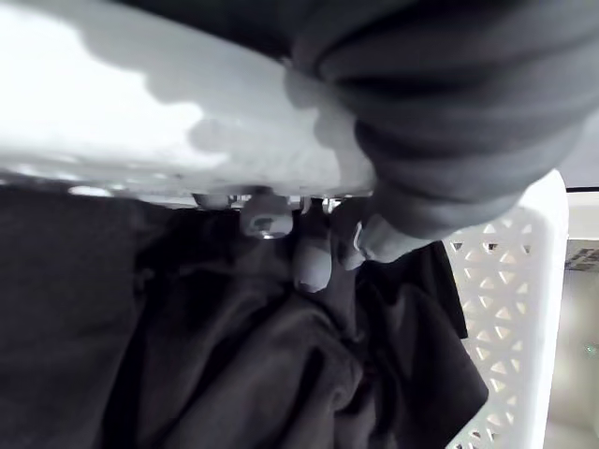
**Work out how far pixel 532,15 is from the camera's viewpoint. No need to be exact. Tell me briefly.**
Measured from the camera, pixel 532,15 is 31mm away.

**Work out how far pixel 138,205 is from the camera's viewpoint. No need to be exact. Tell me briefly.**
Measured from the camera, pixel 138,205 is 89mm away.

**Work out how far pixel 378,163 is from the camera's viewpoint. No need to be exact. Tell me briefly.**
Measured from the camera, pixel 378,163 is 60mm away.

